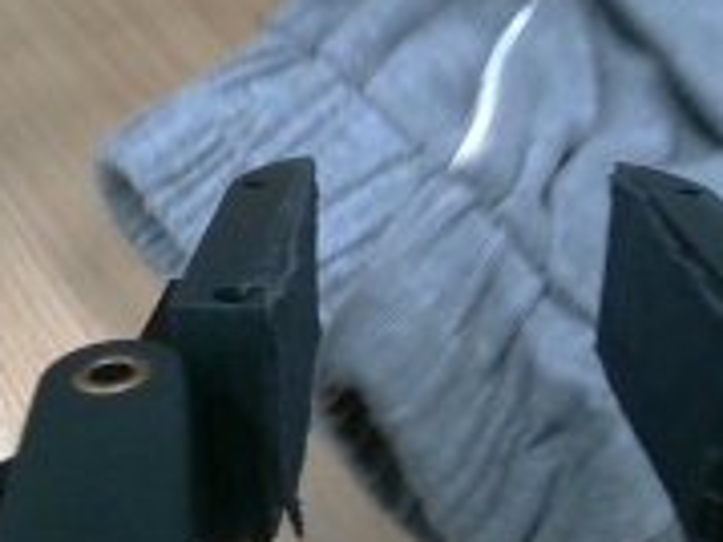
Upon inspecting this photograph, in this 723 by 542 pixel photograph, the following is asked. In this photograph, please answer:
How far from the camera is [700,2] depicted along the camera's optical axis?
17.6 cm

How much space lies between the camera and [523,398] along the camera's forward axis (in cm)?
12.9

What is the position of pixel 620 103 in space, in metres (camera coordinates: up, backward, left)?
(0.034, -0.172, -0.052)

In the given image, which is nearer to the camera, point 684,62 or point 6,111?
point 684,62

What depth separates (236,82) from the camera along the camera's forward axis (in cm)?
18.2

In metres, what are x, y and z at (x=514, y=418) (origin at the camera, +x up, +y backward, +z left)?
(-0.021, -0.127, -0.022)

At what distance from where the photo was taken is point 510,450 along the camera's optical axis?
12.4 centimetres

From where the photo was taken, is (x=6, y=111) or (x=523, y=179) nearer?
(x=523, y=179)

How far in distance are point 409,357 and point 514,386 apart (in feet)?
0.06

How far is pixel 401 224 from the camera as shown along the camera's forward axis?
16.0cm

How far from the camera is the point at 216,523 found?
3.10 inches

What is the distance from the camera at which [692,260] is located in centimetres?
7.9

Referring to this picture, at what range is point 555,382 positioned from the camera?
130mm

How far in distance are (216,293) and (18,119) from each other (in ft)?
0.54

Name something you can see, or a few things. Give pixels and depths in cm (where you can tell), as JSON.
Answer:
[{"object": "gathered elastic waistband", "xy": [224, 135], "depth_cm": 17.5}, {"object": "white drawstring", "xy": [494, 86]}]

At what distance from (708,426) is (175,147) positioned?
0.12 metres

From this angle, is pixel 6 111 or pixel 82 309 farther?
pixel 6 111

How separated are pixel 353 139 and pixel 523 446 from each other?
0.07m
